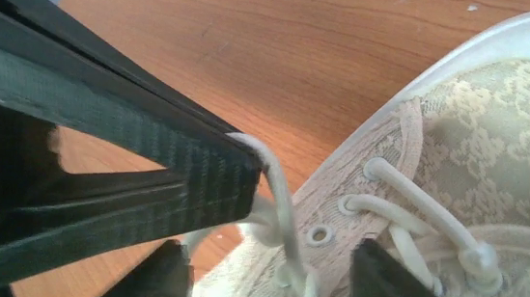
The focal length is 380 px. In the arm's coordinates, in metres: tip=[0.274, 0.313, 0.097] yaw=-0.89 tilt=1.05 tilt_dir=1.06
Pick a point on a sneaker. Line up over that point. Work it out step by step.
Sneaker: pixel (454, 175)
Where the gripper would land: (320, 272)
Error right in the image ≈ 0.042 m
Error up in the image ≈ 0.029 m
Image right, in the arm's axes = (cos(yaw), sin(yaw)) = (cos(-0.89), sin(-0.89)) = (0.629, -0.777)
Image up, in the arm's axes = (-sin(yaw), cos(yaw)) = (0.777, 0.629)
Move = error right · image right + error up · image up = 0.042 · (0.629, -0.777) + 0.029 · (0.777, 0.629) = (0.049, -0.014) m
Target = tip + move = (0.274, 0.313) + (0.049, -0.014) = (0.323, 0.299) m
Length of the move = √(0.049² + (-0.014)²) = 0.051 m
Lined up before the move (within 0.02 m)? 0.051 ≥ 0.02, so no
